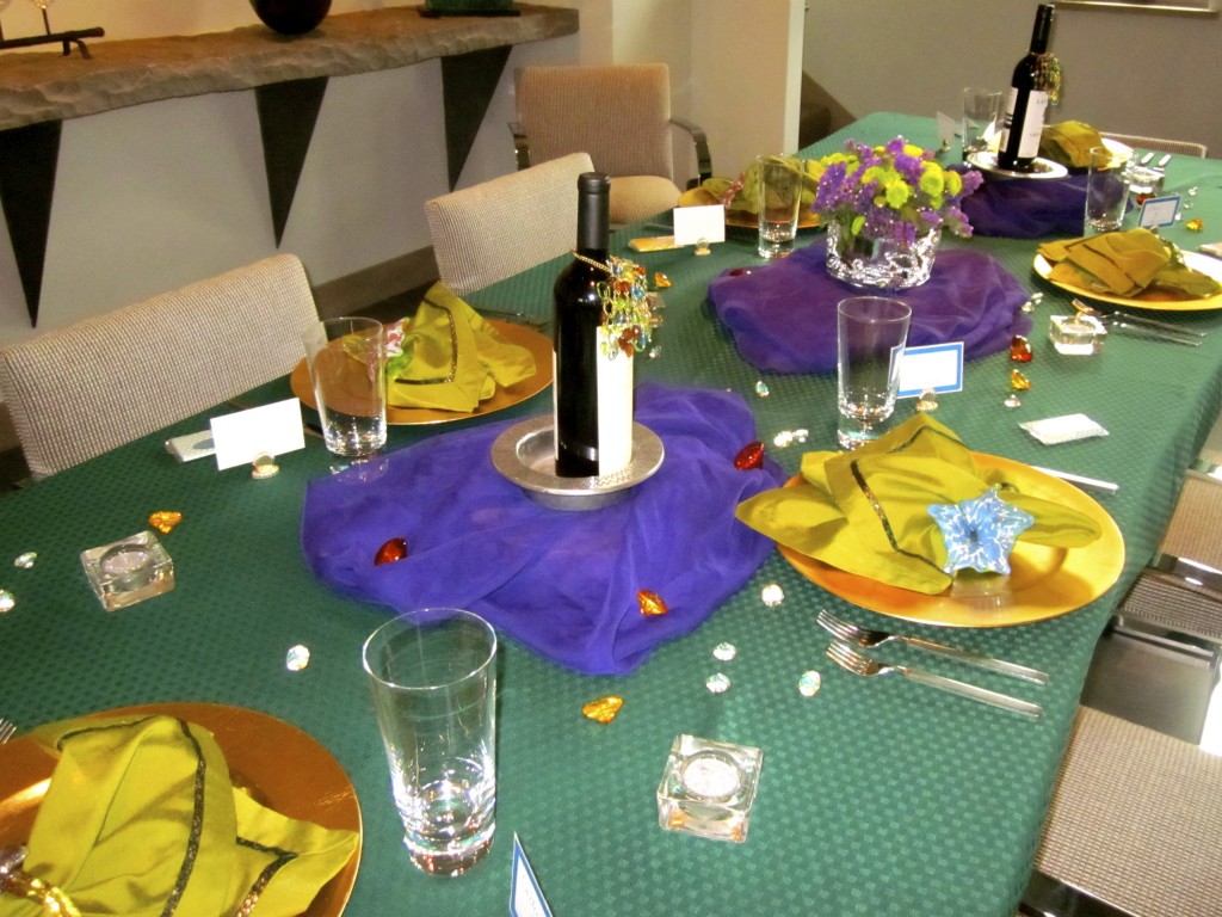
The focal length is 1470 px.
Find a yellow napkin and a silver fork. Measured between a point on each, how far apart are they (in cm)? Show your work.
Yellow napkin: at (895, 508), depth ≈ 128.6 cm
Silver fork: at (925, 645), depth ≈ 122.5 cm
Gap across the image ≈ 11.3 cm
Depth gap = 128.6 - 122.5 = 6.1 cm
Total distance = sqrt(gap across the image^2 + depth gap^2) = sqrt(11.3^2 + 6.1^2) = 12.8 cm
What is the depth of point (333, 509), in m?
1.35
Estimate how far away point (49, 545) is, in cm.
138.3
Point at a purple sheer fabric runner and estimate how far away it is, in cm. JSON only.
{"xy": [551, 547], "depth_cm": 127.4}
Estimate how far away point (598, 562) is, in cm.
125.1
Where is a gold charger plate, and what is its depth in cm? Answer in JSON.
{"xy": [994, 592], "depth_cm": 126.7}
